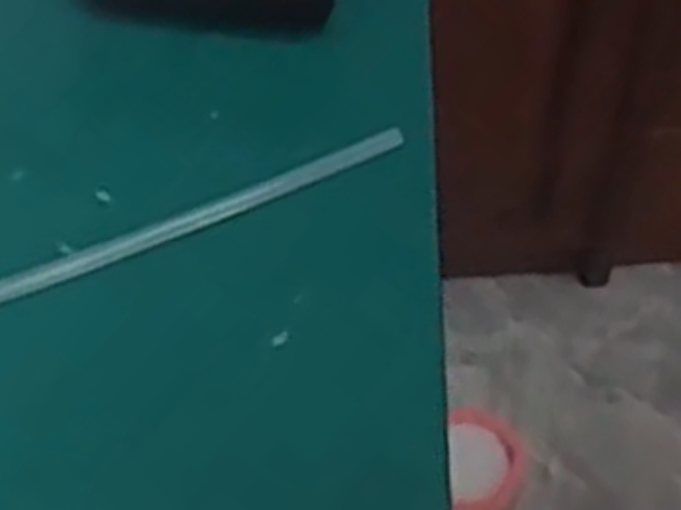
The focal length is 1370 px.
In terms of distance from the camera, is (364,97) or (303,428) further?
(364,97)

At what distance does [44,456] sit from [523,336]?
965mm

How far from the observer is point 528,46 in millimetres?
1170

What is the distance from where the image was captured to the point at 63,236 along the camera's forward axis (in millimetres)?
550

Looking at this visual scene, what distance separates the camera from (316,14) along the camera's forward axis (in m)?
0.60

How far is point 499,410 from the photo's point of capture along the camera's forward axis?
1394mm

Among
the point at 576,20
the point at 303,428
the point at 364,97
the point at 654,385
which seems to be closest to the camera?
the point at 303,428

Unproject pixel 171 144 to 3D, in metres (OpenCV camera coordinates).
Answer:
(-0.069, -0.046, 0.578)

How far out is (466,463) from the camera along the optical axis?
127.5 cm

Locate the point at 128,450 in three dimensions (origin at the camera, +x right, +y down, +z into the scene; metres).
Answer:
(-0.074, 0.069, 0.498)

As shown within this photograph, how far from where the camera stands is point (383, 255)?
21.03 inches

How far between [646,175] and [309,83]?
772mm

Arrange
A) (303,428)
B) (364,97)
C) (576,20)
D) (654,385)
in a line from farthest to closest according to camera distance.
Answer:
(654,385)
(576,20)
(364,97)
(303,428)

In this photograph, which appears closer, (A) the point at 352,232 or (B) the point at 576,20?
(A) the point at 352,232

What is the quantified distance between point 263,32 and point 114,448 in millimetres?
202

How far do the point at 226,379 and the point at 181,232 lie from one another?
0.06m

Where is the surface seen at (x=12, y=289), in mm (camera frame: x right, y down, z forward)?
(-121, 13, 533)

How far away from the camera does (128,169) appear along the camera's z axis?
1.873 ft

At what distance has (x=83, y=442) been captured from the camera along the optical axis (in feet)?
1.64

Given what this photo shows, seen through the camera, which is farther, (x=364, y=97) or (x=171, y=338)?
(x=364, y=97)

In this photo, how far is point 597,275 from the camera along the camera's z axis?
1409mm

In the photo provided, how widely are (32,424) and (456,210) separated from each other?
2.896 feet

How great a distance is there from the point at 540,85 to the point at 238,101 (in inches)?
26.29
